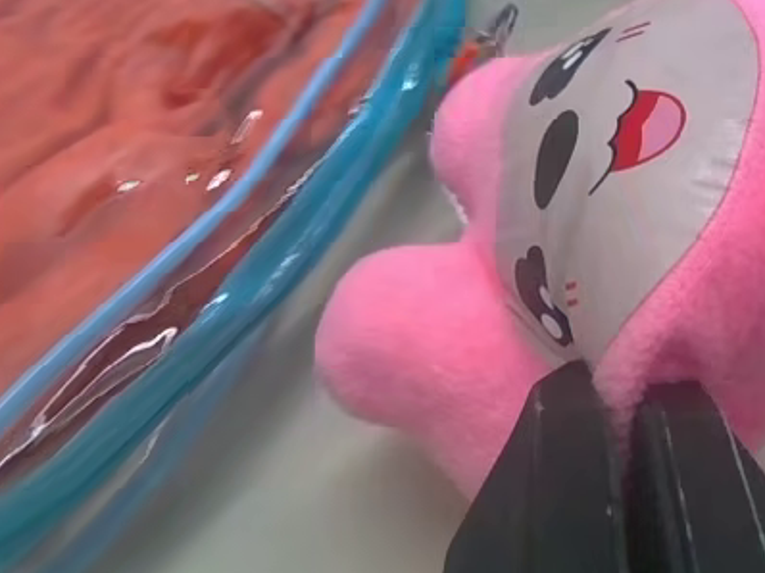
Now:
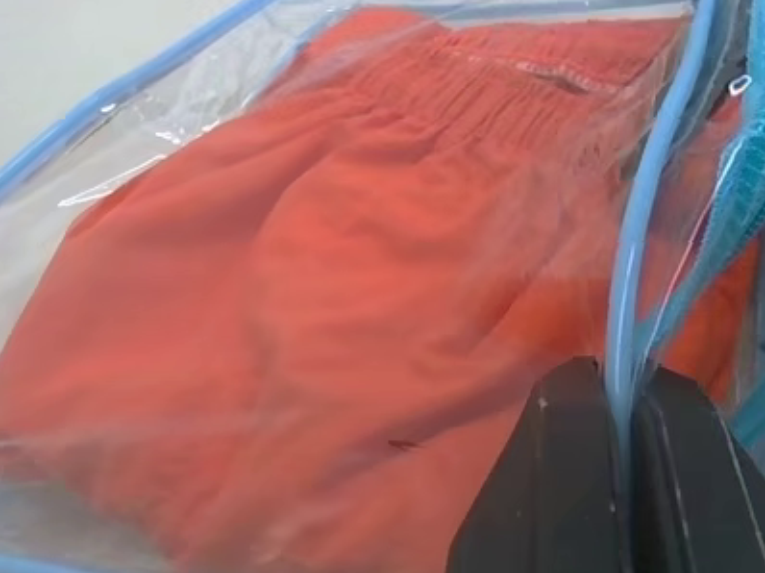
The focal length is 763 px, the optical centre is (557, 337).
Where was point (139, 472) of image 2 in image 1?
out of view
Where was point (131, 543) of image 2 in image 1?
out of view
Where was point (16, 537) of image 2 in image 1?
out of view
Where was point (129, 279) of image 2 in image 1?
out of view
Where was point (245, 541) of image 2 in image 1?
out of view
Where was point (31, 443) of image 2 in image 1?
out of view
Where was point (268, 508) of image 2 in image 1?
out of view
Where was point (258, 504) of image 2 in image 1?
out of view
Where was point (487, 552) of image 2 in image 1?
on the gripper
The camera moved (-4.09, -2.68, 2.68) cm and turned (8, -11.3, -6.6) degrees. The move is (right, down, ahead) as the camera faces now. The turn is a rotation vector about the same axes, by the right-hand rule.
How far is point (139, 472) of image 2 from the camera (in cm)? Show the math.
Same point in image 1: out of view, so can't triangulate
Depth by eye ≈ 14.4 cm
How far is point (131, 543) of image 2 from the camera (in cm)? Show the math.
Same point in image 1: out of view, so can't triangulate
Depth by eye ≈ 14.4 cm
